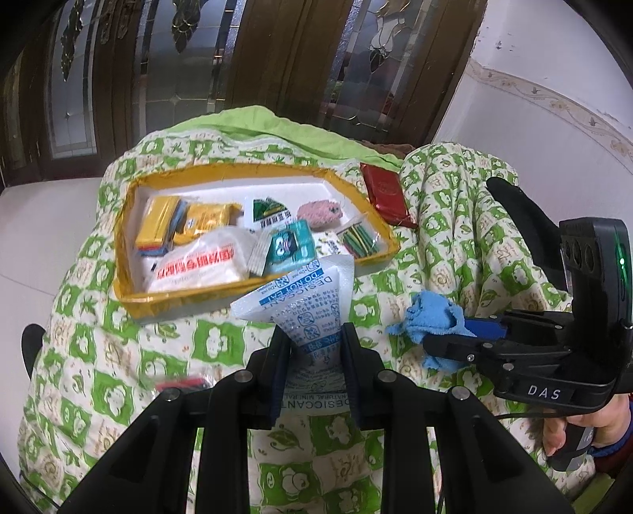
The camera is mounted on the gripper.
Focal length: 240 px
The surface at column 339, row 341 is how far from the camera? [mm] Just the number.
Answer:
108
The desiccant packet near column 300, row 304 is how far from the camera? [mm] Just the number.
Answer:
109
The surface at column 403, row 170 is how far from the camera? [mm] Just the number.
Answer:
449
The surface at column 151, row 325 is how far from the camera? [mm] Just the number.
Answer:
172
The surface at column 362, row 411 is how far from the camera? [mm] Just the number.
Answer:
66
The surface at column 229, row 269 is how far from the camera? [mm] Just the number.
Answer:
188
